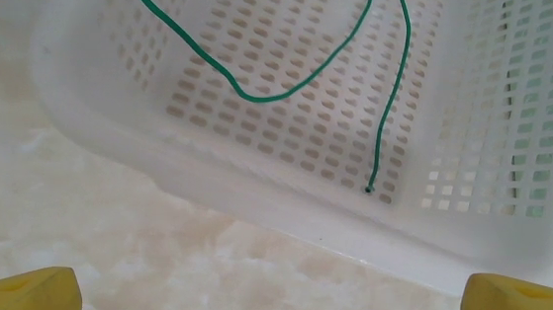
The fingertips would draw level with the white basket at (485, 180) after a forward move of 13.9 centimetres.
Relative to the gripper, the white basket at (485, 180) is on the right.
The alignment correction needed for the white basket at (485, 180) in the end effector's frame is 13.3 centimetres right and 5.1 centimetres down.
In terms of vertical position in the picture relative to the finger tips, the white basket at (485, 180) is further up.
